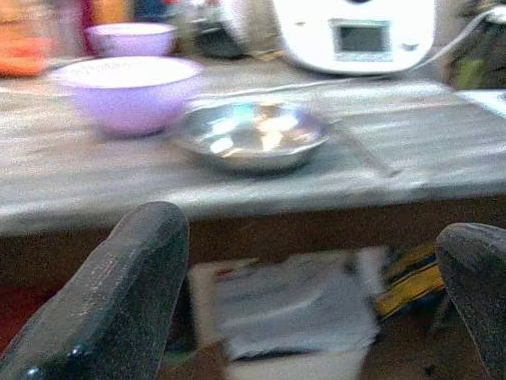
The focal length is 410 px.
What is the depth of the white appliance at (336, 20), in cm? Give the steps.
Real span ≈ 27.8 cm
Edges: (277, 20), (433, 20)
Span in the image = 433 - 277 = 156 px
Distance from the camera = focal length · real span / span in the image = 410 · 27.8 / 156 = 73.1 cm
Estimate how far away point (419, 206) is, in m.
0.401
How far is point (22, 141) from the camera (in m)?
0.414
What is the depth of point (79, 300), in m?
0.062
